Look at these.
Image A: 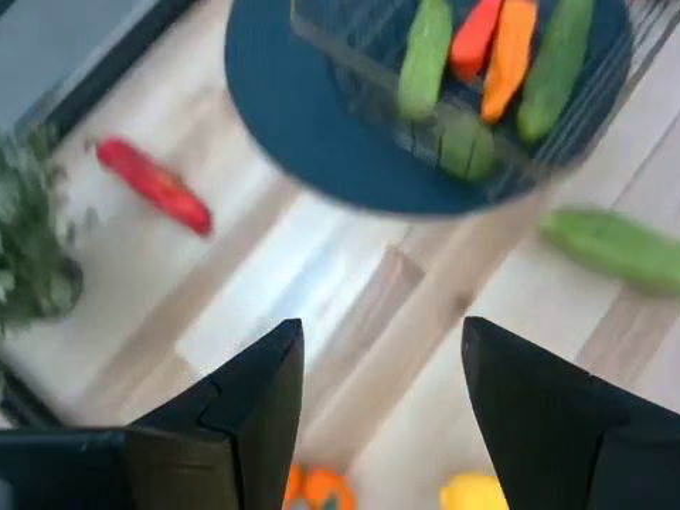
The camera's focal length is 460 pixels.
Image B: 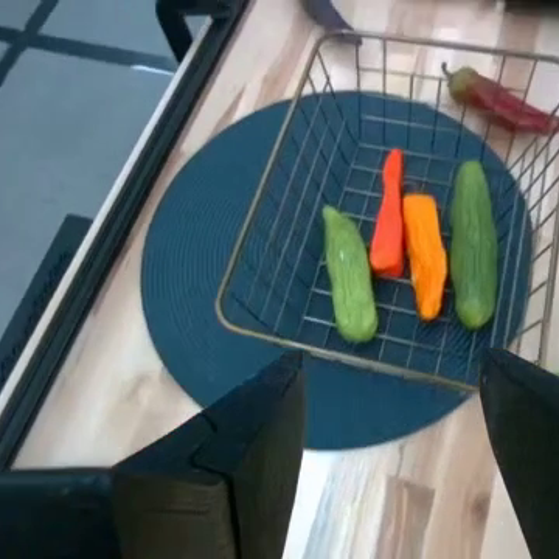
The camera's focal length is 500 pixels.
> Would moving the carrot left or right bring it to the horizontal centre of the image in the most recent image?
Left.
